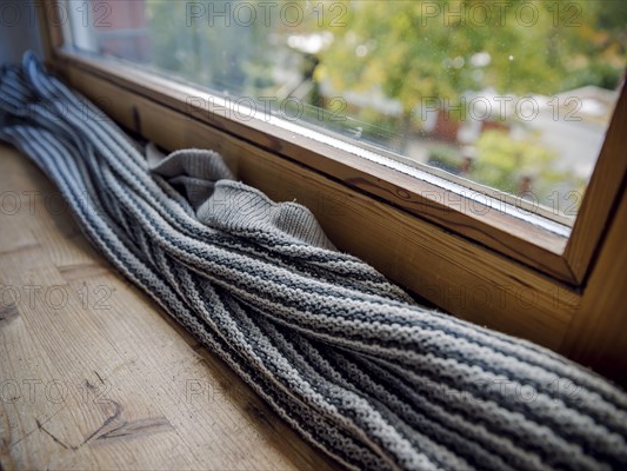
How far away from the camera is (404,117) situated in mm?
1213

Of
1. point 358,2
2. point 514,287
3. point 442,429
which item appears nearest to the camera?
point 442,429

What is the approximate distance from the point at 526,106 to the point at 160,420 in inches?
22.1

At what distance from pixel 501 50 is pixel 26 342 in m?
0.75

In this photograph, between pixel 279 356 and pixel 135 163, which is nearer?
pixel 279 356

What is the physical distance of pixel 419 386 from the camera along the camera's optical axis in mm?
364

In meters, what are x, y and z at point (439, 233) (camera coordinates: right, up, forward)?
(0.12, 0.00, 0.46)

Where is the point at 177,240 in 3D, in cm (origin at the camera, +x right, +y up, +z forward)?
(-15, -1, 54)

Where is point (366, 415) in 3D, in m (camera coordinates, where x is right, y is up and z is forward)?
(0.04, -0.14, 0.36)

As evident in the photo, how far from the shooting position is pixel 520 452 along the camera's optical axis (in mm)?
315

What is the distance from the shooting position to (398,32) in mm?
1193

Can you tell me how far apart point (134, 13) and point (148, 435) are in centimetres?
96

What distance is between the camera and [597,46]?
0.47m

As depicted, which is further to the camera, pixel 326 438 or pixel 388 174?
pixel 388 174

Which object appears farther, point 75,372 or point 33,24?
point 33,24

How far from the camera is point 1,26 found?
3.66 feet

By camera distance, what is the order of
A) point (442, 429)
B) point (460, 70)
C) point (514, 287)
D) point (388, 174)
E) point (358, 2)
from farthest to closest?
1. point (358, 2)
2. point (460, 70)
3. point (388, 174)
4. point (514, 287)
5. point (442, 429)

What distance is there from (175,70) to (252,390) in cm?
83

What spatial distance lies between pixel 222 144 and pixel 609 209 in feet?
1.63

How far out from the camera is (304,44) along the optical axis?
1224 millimetres

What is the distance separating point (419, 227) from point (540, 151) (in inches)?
25.0

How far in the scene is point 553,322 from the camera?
0.39m

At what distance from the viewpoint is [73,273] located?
1.93ft
